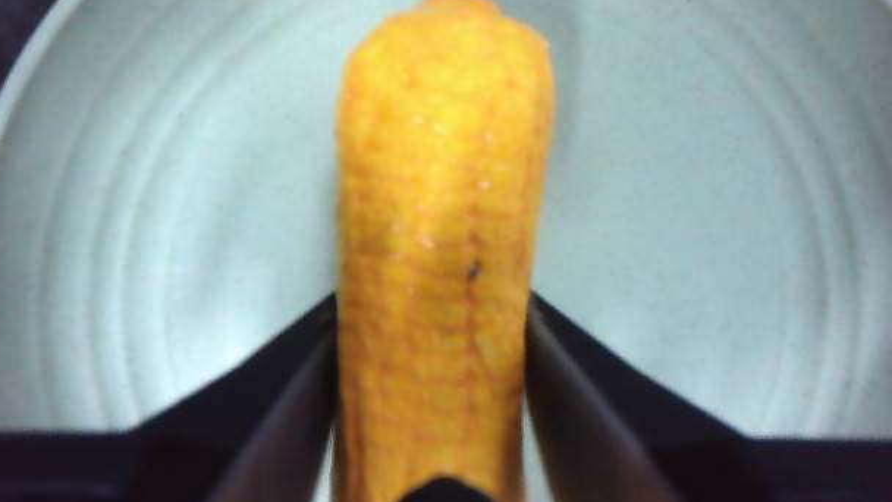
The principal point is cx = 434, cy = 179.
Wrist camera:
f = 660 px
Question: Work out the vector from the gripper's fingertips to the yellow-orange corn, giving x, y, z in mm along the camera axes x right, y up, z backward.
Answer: (2, 39, 34)

